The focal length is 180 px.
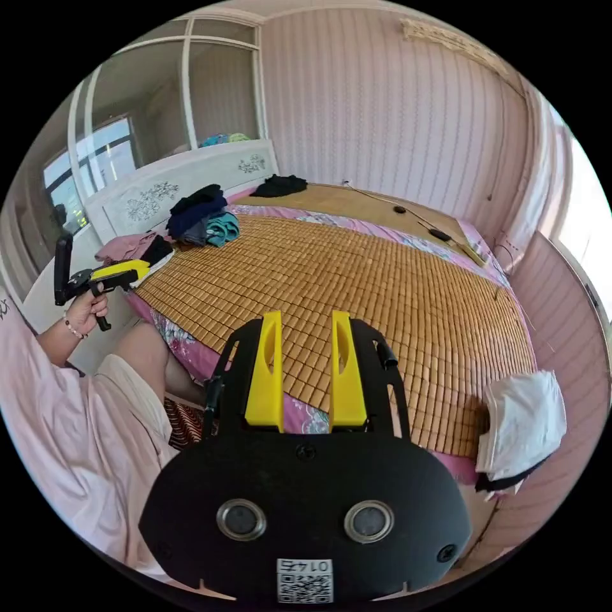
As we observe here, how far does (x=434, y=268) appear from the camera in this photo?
795 mm

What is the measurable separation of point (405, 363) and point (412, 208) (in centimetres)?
174.3

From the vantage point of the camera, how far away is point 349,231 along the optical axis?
1002mm

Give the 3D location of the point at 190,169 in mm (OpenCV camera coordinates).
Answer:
(-1027, -1270, 1080)

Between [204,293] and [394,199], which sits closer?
[204,293]

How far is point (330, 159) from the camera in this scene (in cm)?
168.3

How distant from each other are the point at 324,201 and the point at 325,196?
209 millimetres

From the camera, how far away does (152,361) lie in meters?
0.47

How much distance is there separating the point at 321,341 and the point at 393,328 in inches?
9.97

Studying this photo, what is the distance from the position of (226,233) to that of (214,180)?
980 millimetres

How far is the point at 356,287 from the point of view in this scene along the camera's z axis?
0.69 meters

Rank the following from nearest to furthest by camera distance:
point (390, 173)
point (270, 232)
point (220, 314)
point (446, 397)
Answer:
point (446, 397) < point (220, 314) < point (270, 232) < point (390, 173)

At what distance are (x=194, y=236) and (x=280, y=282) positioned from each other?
63.4cm

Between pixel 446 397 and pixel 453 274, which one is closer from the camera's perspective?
pixel 446 397

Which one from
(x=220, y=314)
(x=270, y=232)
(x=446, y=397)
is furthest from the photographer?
(x=270, y=232)

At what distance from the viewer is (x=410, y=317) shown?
23.33 inches

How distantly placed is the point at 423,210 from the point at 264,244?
1700 mm

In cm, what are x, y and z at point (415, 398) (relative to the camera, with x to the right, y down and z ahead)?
(30.6, 24.0, 41.5)

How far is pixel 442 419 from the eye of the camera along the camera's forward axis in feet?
1.19

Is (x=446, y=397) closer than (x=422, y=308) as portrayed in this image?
Yes

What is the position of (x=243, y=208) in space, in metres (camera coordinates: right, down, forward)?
(-0.546, -0.908, 1.350)

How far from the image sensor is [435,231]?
3.512 feet

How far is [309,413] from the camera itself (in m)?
0.41
